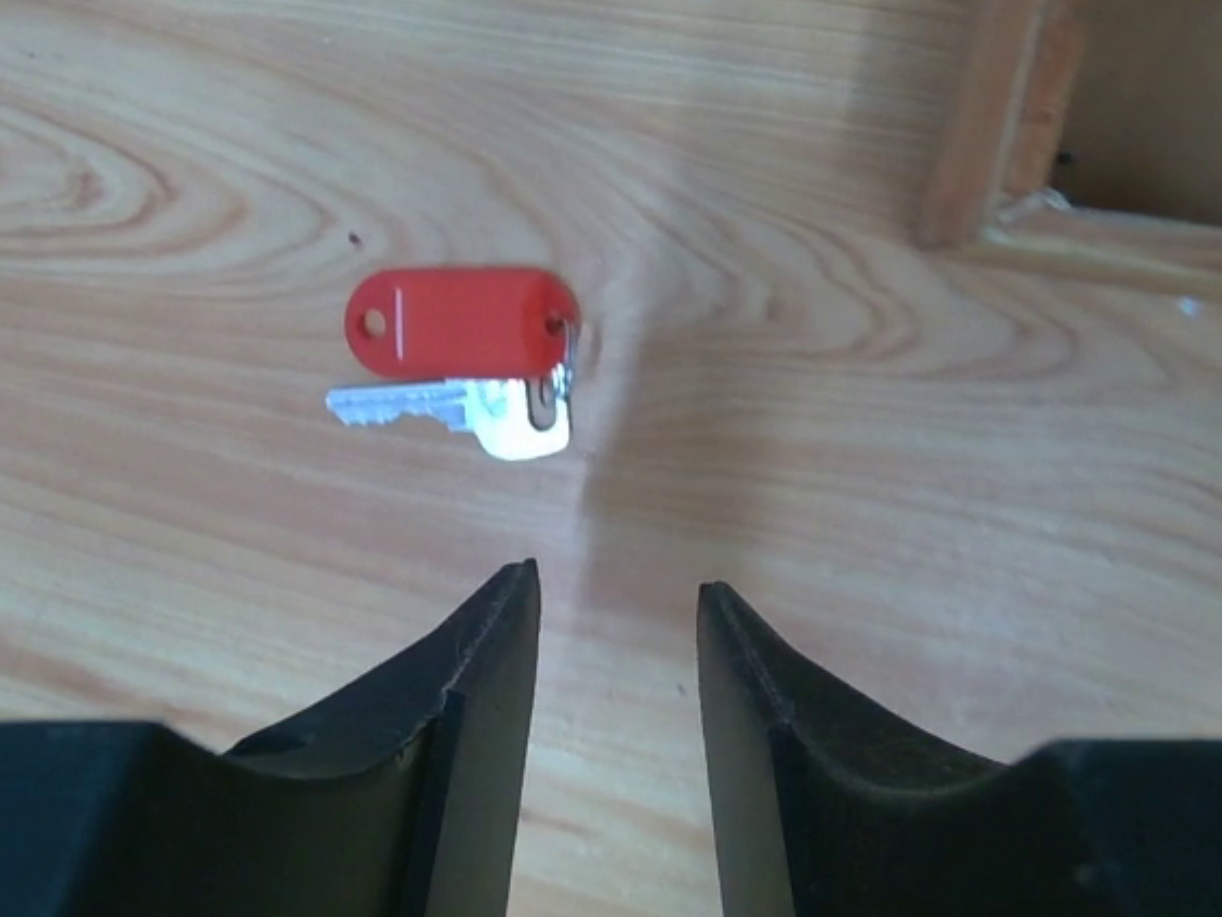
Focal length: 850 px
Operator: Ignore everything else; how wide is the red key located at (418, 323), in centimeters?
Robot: Approx. 2.2 cm
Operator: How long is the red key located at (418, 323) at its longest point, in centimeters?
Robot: Approx. 4.9 cm
